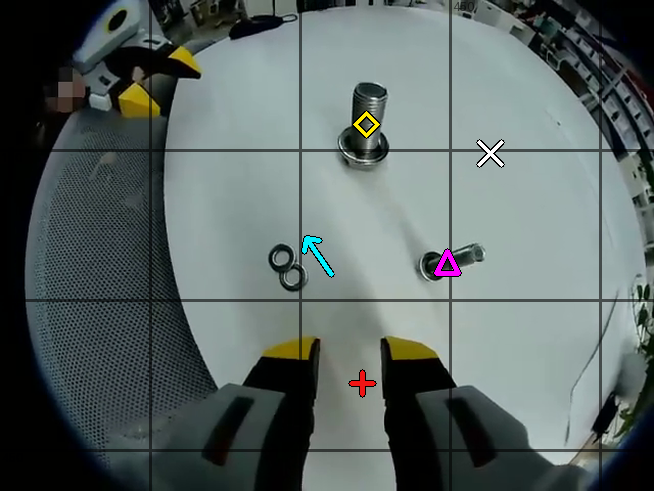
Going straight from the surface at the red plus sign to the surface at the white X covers twenty-three centimetres.
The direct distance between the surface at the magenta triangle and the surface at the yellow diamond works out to nine centimetres.
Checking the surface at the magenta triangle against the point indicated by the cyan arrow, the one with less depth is the surface at the magenta triangle.
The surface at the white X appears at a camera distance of sixteen centimetres.
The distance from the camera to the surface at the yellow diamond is twelve centimetres.
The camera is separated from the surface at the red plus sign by thirteen centimetres.
